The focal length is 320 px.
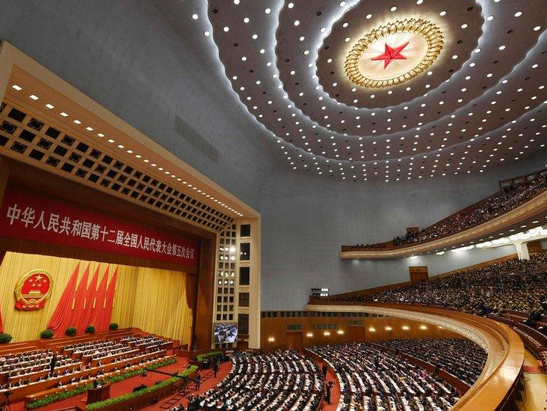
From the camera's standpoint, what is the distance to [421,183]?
25924 millimetres

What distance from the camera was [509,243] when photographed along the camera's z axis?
23189mm

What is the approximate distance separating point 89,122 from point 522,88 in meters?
16.7

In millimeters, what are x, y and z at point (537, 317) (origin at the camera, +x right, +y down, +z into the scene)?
(6593, 2817, 8415)

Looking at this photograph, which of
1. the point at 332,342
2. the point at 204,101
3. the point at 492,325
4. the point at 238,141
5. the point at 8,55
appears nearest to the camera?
the point at 8,55

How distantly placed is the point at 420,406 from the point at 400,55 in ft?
37.6

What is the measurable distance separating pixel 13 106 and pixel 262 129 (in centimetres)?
1119

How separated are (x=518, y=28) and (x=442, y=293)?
1406 centimetres

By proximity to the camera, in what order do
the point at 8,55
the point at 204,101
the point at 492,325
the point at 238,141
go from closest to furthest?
the point at 8,55, the point at 492,325, the point at 204,101, the point at 238,141

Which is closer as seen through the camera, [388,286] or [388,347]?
[388,347]

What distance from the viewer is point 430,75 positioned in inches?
510

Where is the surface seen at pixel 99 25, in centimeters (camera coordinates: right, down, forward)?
(-478, -492, 828)

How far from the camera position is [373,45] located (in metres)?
11.6

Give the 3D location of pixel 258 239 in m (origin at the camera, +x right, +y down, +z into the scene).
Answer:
(-1.03, 2.17, 19.84)

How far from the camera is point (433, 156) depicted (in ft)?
69.4

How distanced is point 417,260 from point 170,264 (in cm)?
1889

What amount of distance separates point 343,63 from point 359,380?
38.3 ft

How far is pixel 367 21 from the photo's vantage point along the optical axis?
10422mm

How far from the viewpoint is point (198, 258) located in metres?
18.4

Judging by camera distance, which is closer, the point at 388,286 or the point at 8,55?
the point at 8,55

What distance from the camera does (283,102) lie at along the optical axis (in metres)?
14.4

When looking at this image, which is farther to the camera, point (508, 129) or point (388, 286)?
point (388, 286)

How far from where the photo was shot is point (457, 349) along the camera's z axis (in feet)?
52.8
